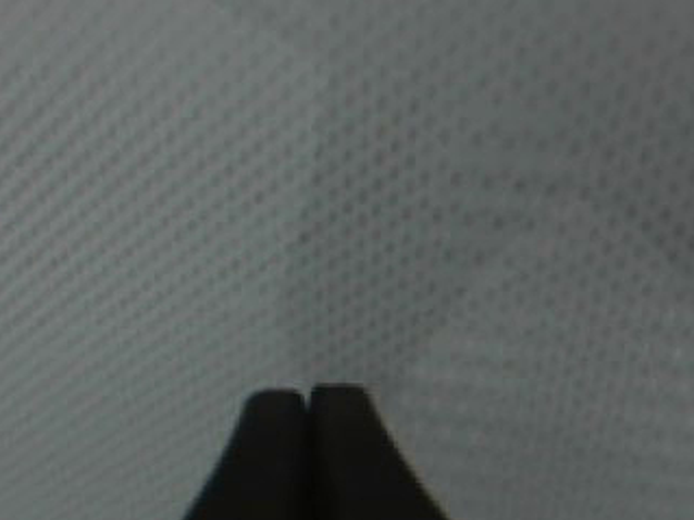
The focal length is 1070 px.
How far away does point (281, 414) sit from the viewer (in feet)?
0.36

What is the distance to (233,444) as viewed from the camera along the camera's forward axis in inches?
4.08

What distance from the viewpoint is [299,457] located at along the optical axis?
10.1cm

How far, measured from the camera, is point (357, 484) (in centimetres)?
9.5
